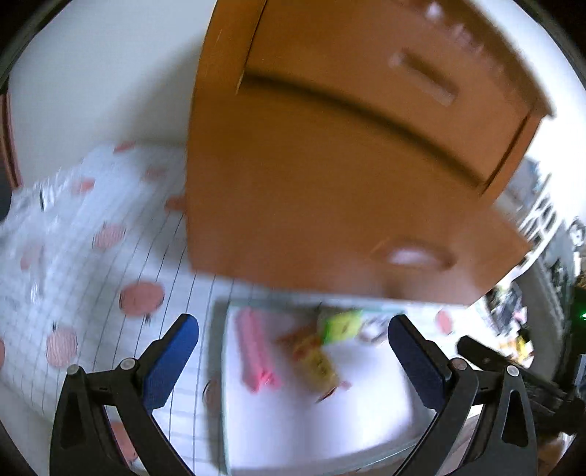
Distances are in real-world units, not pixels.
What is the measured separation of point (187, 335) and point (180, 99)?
634mm

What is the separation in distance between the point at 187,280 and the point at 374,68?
36.0 cm

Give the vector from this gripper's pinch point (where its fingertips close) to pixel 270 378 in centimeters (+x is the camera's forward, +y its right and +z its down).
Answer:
(11.6, -2.6, 12.3)

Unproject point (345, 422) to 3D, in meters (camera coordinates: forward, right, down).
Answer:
(0.227, 0.070, 0.226)

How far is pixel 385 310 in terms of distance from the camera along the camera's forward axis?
0.344 m

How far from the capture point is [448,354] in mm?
342

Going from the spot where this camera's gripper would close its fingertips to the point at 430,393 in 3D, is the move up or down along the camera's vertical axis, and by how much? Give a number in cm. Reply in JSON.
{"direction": "down", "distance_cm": 1.7}

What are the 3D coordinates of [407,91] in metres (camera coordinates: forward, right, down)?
(0.173, 0.125, -0.173)

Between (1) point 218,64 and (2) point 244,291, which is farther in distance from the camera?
(2) point 244,291

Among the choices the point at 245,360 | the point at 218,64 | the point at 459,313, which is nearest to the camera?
the point at 218,64

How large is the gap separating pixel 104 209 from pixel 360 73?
48.2cm

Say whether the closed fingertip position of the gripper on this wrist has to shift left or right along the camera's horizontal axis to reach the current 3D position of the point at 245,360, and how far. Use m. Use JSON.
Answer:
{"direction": "left", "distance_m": 0.058}

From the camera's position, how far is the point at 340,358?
291 millimetres

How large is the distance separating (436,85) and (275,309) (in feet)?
1.190

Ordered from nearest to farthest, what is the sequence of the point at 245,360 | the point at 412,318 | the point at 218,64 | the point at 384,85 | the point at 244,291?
the point at 218,64, the point at 384,85, the point at 245,360, the point at 244,291, the point at 412,318

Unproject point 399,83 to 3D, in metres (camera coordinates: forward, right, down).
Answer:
(0.168, 0.114, -0.178)

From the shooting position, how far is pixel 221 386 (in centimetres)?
22.4

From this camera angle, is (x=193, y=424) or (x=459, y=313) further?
(x=459, y=313)

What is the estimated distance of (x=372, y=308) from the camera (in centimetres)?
33.9

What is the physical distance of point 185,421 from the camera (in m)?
0.182

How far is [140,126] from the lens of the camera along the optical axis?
0.482 meters

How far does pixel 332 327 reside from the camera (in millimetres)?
281

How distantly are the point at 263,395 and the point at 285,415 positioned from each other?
0.124 ft

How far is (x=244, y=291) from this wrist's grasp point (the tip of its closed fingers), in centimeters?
20.6

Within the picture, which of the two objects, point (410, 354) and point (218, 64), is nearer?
point (410, 354)

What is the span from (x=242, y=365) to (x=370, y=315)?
0.215 m

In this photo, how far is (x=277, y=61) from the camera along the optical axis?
6.25 inches
